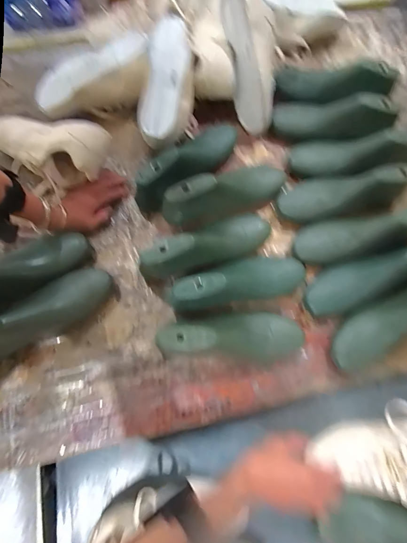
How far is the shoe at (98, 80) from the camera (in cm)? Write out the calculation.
Opposite edges: (37, 105), (147, 60)
Real size across the view: about 24.7 cm
Apparent size = sqrt((147 - 37)^2 + (105 - 60)^2) = 119 px
Focal length: about 300 px
Depth = focal length * real size / apparent size = 300 * 24.7 / 119 = 62.3 cm
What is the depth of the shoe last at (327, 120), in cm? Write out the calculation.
Opposite edges: (271, 127), (398, 109)
Real size across the view: about 25.9 cm
Apparent size = sqrt((398 - 271)^2 + (127 - 109)^2) = 128 px
Depth = focal length * real size / apparent size = 300 * 25.9 / 128 = 60.7 cm
